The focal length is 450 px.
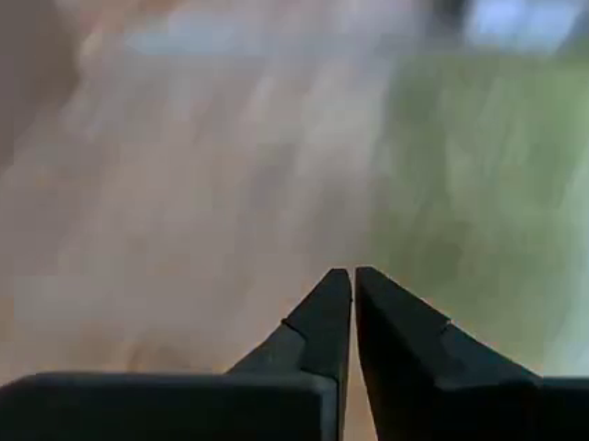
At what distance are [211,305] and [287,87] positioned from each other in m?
0.193

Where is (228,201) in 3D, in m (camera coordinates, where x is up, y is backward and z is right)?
(0.011, -0.253, -0.037)

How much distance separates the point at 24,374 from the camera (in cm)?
18.4

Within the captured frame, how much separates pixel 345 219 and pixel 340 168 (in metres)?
0.043

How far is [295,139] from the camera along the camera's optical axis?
0.987 ft

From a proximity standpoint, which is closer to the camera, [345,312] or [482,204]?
[345,312]

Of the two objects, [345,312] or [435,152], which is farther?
[435,152]

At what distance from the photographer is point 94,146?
0.897 ft

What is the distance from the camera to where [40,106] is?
0.925ft

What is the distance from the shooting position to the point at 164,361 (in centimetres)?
19.2

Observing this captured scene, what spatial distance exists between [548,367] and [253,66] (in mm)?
279

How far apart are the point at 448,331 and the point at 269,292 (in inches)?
5.89

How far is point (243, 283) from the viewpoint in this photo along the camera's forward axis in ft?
0.720

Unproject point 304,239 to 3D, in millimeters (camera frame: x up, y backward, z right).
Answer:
(-10, -245, 5)

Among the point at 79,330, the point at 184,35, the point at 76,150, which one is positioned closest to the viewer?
the point at 79,330

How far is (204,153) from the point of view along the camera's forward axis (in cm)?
27.7

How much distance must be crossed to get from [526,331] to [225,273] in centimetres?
15.9

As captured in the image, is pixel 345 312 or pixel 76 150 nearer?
pixel 345 312

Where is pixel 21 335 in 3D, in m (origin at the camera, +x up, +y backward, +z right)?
(-0.050, -0.194, -0.118)

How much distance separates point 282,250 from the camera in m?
0.235

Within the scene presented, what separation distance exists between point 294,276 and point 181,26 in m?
0.259

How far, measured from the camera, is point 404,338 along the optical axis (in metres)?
0.070

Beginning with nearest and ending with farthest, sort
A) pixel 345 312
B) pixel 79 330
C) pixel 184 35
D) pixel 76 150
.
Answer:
pixel 345 312 < pixel 79 330 < pixel 76 150 < pixel 184 35
